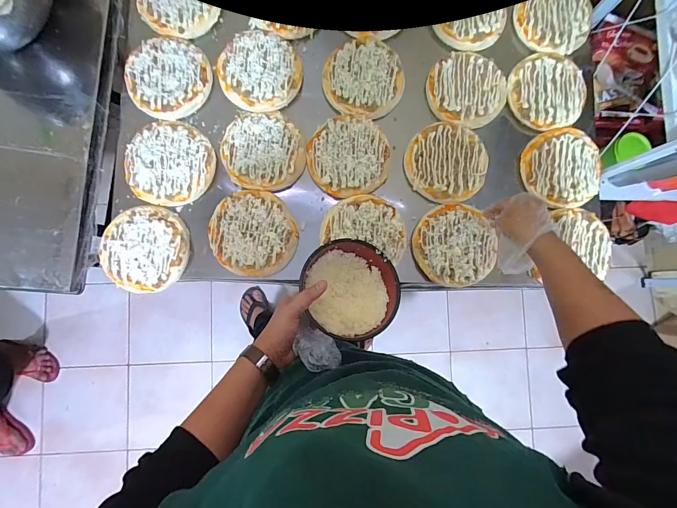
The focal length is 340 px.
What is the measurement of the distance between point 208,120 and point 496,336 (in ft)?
4.12

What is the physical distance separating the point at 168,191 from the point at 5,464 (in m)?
1.47

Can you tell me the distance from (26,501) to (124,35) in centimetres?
171.1

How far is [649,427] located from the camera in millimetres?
299

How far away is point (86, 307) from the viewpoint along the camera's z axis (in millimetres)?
1322

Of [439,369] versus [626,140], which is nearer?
[626,140]

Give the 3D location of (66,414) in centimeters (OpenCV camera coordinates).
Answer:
(-104.3, 61.3, 130.8)

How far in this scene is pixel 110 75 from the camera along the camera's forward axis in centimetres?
64.5

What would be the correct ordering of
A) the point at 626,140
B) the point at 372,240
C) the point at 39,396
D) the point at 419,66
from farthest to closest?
the point at 39,396 → the point at 626,140 → the point at 419,66 → the point at 372,240

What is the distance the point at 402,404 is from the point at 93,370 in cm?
147.8

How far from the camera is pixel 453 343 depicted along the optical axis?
4.450 ft

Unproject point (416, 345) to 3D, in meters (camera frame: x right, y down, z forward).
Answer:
(0.305, 0.358, 1.340)

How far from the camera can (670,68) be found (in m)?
0.55

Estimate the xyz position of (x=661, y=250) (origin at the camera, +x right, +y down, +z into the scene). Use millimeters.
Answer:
(1437, -17, 1520)

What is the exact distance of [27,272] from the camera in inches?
22.89

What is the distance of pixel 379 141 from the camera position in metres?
0.62

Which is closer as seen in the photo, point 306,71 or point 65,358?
point 306,71

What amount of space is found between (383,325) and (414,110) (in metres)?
0.43

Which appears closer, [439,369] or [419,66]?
[419,66]

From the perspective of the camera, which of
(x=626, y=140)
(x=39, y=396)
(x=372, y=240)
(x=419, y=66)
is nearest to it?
(x=372, y=240)

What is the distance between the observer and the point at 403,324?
1.33 meters

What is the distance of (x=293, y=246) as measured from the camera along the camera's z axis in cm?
60.3

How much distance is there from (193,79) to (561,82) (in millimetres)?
687
